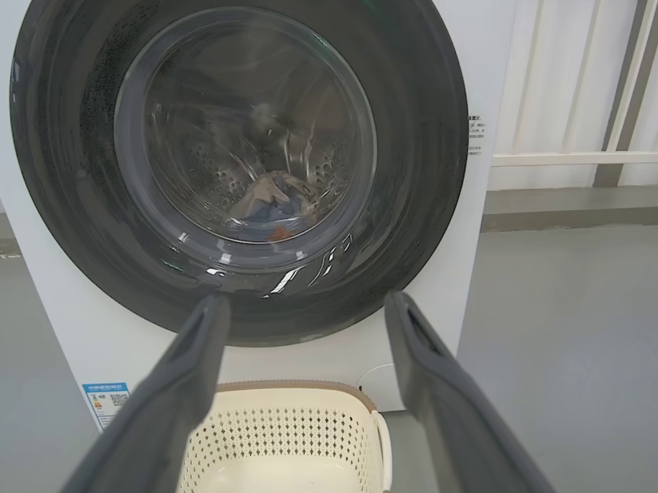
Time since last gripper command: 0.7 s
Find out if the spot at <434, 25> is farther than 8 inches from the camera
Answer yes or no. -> yes
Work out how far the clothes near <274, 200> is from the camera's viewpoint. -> about 19.2 inches
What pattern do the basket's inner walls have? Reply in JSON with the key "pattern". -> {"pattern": "rows of small holes"}
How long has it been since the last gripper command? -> 0.7 s
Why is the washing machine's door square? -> The washing machine's door is round, not square.
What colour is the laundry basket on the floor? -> Cream
